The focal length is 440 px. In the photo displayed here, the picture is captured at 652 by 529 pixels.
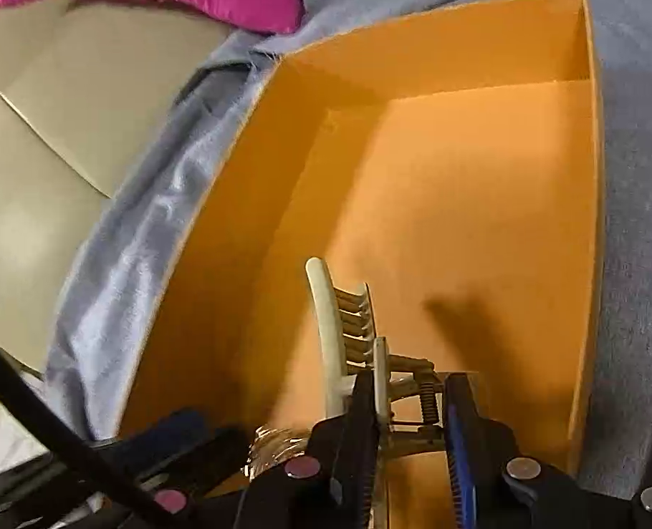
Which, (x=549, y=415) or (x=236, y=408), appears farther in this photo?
(x=236, y=408)

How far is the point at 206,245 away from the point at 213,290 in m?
0.025

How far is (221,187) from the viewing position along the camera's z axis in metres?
0.242

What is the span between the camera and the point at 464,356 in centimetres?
17.2

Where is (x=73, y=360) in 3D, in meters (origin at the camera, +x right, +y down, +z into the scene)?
(-0.255, 0.092, 0.379)

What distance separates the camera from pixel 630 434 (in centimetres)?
12.1

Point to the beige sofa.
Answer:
(12, 164)

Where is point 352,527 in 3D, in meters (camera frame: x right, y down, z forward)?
(0.003, 0.048, 0.070)

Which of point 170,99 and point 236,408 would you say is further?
point 170,99

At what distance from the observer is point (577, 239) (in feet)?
0.547

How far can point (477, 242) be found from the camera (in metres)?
0.195

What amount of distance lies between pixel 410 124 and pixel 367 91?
0.047m

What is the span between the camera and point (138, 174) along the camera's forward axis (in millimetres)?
407

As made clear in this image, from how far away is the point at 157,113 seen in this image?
421 millimetres

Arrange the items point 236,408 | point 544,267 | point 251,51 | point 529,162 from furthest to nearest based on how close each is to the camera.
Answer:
point 251,51 > point 236,408 > point 529,162 > point 544,267

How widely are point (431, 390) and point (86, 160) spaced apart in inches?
16.67

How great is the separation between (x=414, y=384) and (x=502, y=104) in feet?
0.603

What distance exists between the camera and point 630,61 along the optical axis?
0.203m
